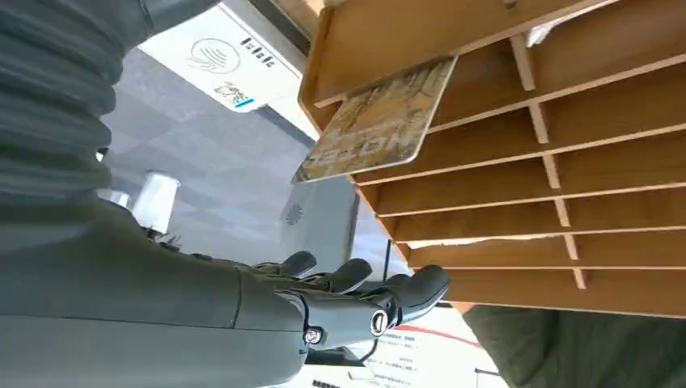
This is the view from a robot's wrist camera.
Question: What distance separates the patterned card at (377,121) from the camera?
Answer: ~12.8 cm.

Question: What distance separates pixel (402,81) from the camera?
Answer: ~14.2 cm.

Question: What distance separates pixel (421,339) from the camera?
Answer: ~519.2 cm.

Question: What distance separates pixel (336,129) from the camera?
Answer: ~14.2 cm.

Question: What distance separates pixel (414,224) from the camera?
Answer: ~22.5 cm.

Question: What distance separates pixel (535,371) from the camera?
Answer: ~59.7 cm.

